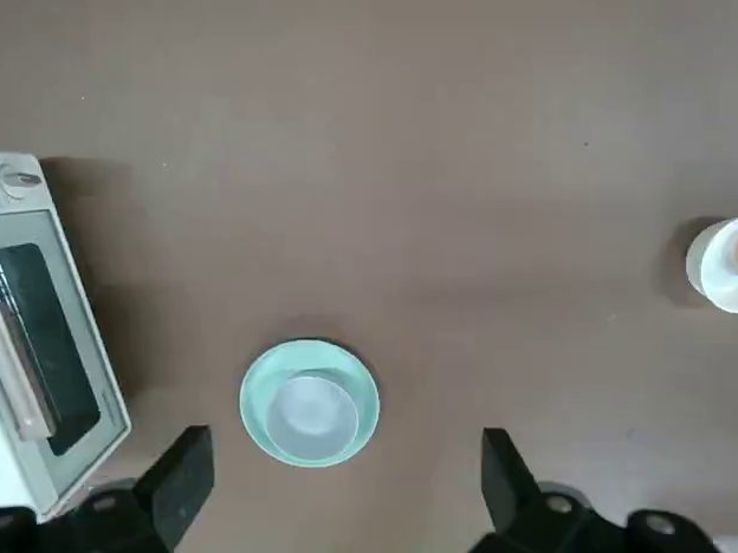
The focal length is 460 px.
distance from camera to the bowl seen at (722, 265): 55.6 cm
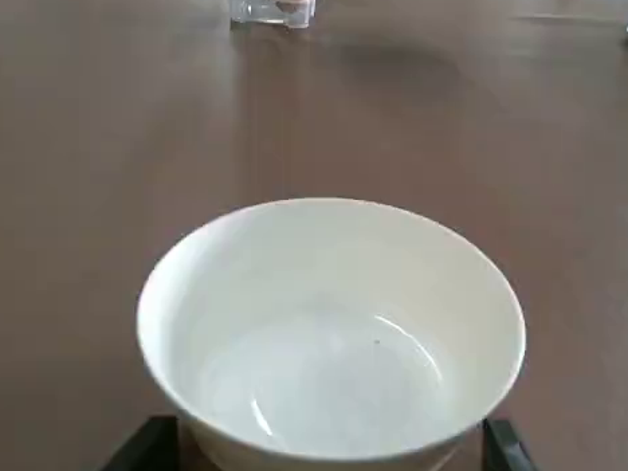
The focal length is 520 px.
distance from camera to the spot at (309, 150): 35.6 cm
